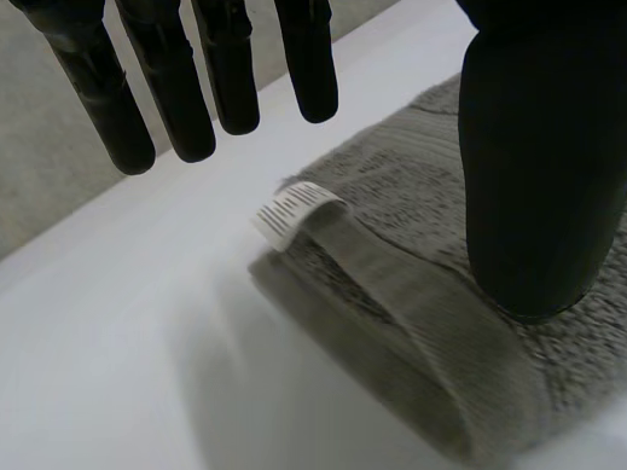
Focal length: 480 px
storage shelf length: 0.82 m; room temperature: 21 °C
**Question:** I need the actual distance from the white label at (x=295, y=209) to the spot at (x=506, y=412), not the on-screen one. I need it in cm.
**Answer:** About 13.2cm.

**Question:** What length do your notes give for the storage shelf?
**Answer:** 0.82 m

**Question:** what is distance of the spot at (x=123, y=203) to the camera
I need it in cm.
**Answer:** About 49.7cm.

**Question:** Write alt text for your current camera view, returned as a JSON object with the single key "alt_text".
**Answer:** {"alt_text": "Black robotic fingers above a folded grey towel-like cloth with a white tag on a white surface"}

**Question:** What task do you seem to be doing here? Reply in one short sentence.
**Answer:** I seem to be reaching for a folded cloth, perhaps to pick it up or fold it.

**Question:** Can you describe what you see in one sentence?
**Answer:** A folded grey, towel-like cloth with a white tag lies on a white surface, with the black fingers of a robotic hand hanging over it.

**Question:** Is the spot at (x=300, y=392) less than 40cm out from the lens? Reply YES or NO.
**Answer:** YES.

